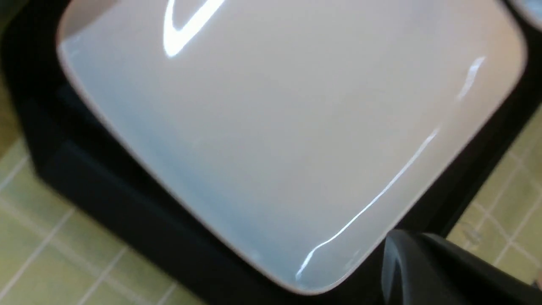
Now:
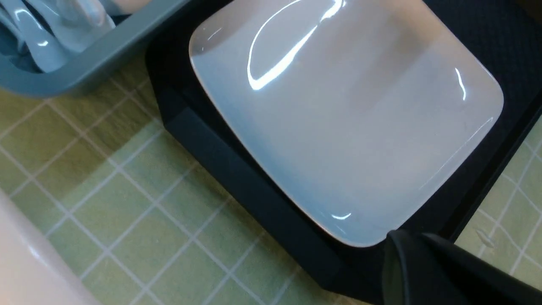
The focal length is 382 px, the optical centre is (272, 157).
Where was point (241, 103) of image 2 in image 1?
[151, 96]
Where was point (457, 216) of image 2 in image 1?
[439, 213]
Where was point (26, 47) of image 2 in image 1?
out of view
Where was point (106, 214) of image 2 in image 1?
out of view
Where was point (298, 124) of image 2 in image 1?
[235, 117]
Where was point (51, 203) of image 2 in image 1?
out of view
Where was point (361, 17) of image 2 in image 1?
out of view
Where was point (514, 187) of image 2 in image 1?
[514, 166]
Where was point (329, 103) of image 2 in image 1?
[277, 81]
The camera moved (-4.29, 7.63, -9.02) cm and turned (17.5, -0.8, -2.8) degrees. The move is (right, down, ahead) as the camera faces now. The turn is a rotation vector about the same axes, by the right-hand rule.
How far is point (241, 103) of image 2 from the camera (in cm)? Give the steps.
Match in image 1: (151, 96)
Lens distortion: small
Corrected for the turn = (151, 96) rotated by (-17.5, 0.8, 2.8) degrees = (158, 208)
Shift in y = 208 - 103 = 105 px
Pixels from centre = 208 - 157 = 51 px
Depth = (focal length · move down - pixels from centre · move ahead) / shift = (382 · 7.63 - 51 · (-9.02)) / 105 = (2914.66 - (-460.02)) / 105 = 3374.68 / 105 = 32.1 cm
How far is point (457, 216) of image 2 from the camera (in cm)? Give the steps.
Match in image 1: (439, 213)
Lens distortion: small
Corrected for the turn = (439, 213) rotated by (-17.5, 0.8, 2.8) degrees = (457, 352)
Shift in y = 352 - 216 = 136 px
Pixels from centre = 352 - 157 = 195 px
Depth = (focal length · move down - pixels from centre · move ahead) / shift = (382 · 7.63 - 195 · (-9.02)) / 136 = (2914.66 - (-1758.9)) / 136 = 4673.56 / 136 = 34.4 cm
